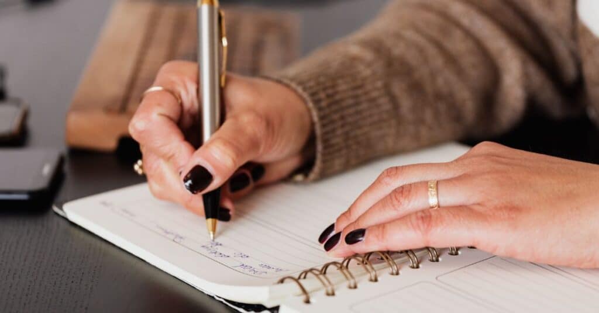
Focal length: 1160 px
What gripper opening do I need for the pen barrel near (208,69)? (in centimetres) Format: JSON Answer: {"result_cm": 0.9}
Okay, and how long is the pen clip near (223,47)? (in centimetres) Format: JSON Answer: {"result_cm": 3.8}
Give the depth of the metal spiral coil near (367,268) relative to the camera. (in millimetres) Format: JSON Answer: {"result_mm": 491}
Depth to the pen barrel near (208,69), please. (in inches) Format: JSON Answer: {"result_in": 22.3}
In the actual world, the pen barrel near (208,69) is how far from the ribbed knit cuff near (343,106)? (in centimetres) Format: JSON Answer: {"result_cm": 10.1}
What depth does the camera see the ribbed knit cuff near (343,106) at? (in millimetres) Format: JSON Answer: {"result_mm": 640}
